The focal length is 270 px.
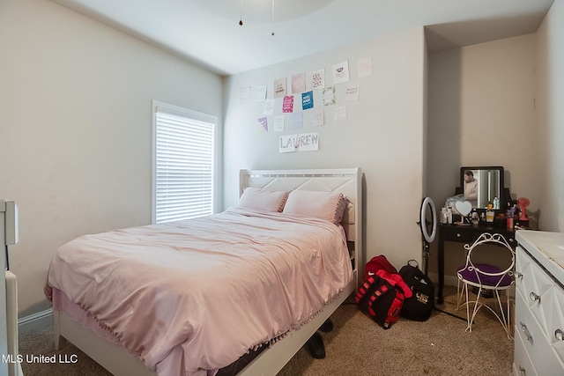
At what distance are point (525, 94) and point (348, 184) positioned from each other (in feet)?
6.35

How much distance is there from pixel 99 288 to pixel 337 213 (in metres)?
1.90

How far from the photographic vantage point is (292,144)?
11.0 ft

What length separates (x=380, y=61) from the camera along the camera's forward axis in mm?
2793

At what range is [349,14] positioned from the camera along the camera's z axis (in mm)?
2420

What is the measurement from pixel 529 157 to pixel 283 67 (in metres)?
2.81

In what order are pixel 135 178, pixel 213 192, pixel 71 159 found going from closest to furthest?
1. pixel 71 159
2. pixel 135 178
3. pixel 213 192

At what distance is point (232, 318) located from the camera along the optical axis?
1.15m

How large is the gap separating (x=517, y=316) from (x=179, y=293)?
1854 millimetres

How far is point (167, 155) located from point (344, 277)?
2438 millimetres

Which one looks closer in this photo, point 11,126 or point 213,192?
point 11,126

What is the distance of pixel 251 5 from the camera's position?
7.45 ft

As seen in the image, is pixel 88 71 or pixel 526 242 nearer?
pixel 526 242

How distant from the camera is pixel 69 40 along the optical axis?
7.75ft

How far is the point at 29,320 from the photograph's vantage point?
2.13 meters

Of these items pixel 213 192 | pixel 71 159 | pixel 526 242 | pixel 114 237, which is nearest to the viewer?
pixel 526 242

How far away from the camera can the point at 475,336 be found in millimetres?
1983

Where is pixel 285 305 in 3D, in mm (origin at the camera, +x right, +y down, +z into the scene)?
(17, 641, 1465)

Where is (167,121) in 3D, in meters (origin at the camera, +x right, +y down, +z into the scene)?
(-1.37, -0.80, 3.23)

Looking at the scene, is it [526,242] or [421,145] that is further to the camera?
[421,145]

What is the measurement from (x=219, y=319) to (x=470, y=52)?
352 centimetres

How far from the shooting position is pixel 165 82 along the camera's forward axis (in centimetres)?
315

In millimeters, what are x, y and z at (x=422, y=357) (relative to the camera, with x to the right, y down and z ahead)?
(919, 1106, 1765)
